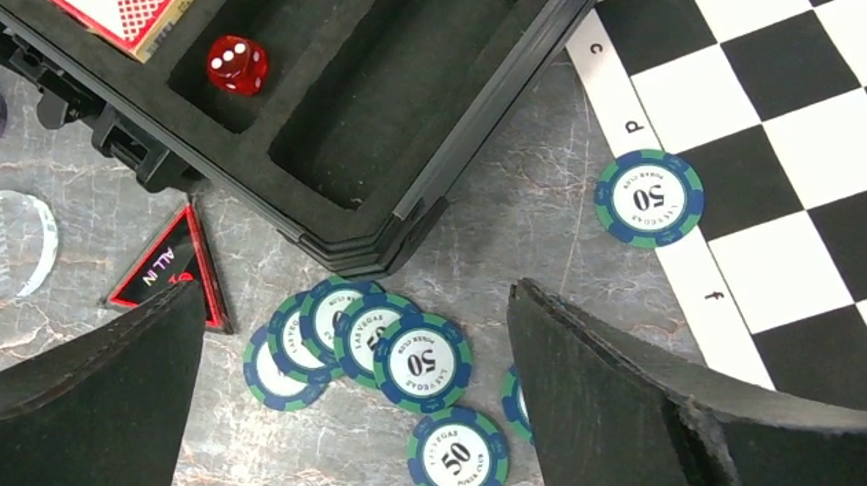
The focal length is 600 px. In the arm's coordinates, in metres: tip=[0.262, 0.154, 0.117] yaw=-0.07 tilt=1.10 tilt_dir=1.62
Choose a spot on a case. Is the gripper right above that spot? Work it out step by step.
Case: pixel (406, 52)
Spot straight below the gripper: (414, 311)
Offset right in the picture: about 0.004 m
Offset up in the picture: about 0.099 m
Picture right, in the arm's axes = (cos(yaw), sin(yaw)) = (cos(-0.07), sin(-0.07)) = (0.998, -0.070)
Picture up, in the arm's axes = (-sin(yaw), cos(yaw)) = (0.070, 0.998)
Move = offset right * picture right + offset up * picture up = 0.004 * (0.998, -0.070) + 0.099 * (0.070, 0.998) = (0.011, 0.099) m
Goal = tip + move = (0.262, 0.154) + (0.011, 0.099) = (0.273, 0.253) m
Distance to move = sqrt(0.011^2 + 0.099^2) = 0.100 m
Lined up (within 0.02 m)? 0.100 >= 0.02, so no
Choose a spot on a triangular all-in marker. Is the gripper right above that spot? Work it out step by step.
Triangular all-in marker: pixel (176, 258)
Spot straight below the gripper: (414, 311)
Offset right in the picture: about -0.110 m
Offset up in the picture: about 0.026 m
Picture right, in the arm's axes = (cos(yaw), sin(yaw)) = (cos(-0.07), sin(-0.07)) = (0.998, -0.070)
Picture up, in the arm's axes = (-sin(yaw), cos(yaw)) = (0.070, 0.998)
Move = offset right * picture right + offset up * picture up = -0.110 * (0.998, -0.070) + 0.026 * (0.070, 0.998) = (-0.108, 0.034) m
Goal = tip + move = (0.262, 0.154) + (-0.108, 0.034) = (0.154, 0.188) m
Distance to move = sqrt((-0.108)^2 + 0.034^2) = 0.113 m
Lined up (within 0.02 m)? 0.113 >= 0.02, so no
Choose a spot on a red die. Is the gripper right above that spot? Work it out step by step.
Red die: pixel (237, 59)
Spot straight below the gripper: (414, 311)
Offset right in the picture: about -0.058 m
Offset up in the picture: about 0.093 m
Picture right, in the arm's axes = (cos(yaw), sin(yaw)) = (cos(-0.07), sin(-0.07)) = (0.998, -0.070)
Picture up, in the arm's axes = (-sin(yaw), cos(yaw)) = (0.070, 0.998)
Move = offset right * picture right + offset up * picture up = -0.058 * (0.998, -0.070) + 0.093 * (0.070, 0.998) = (-0.051, 0.097) m
Goal = tip + move = (0.262, 0.154) + (-0.051, 0.097) = (0.211, 0.251) m
Distance to move = sqrt((-0.051)^2 + 0.097^2) = 0.110 m
Lined up (within 0.02 m)? 0.110 >= 0.02, so no
